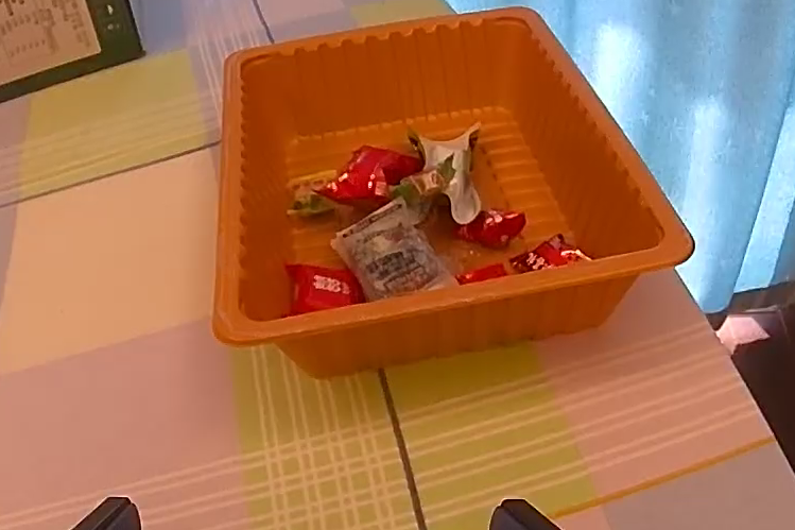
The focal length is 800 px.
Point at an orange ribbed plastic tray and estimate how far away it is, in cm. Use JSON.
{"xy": [303, 104], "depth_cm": 53.2}
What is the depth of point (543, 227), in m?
0.443
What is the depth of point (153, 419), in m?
0.397
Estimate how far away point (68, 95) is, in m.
0.660
